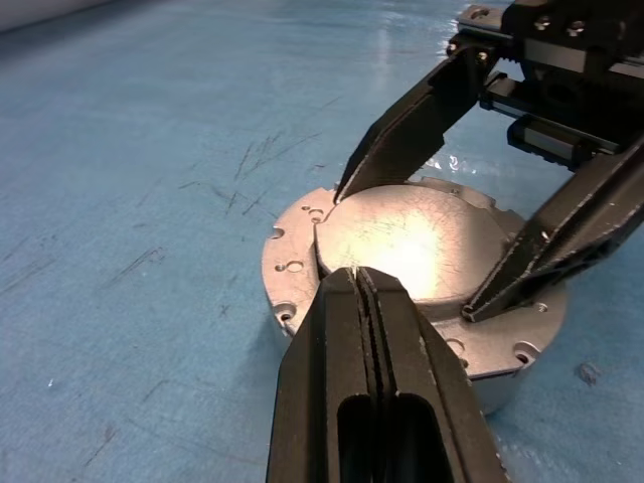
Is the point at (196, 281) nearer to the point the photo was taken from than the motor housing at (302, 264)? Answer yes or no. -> No.
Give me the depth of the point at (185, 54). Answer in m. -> 0.388 meters.
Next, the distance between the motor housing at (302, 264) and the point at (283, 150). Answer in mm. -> 138 millimeters.
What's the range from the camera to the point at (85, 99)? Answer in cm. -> 31.4 centimeters.
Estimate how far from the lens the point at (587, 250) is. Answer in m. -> 0.098 meters.
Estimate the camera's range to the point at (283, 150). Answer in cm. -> 25.0 centimeters.
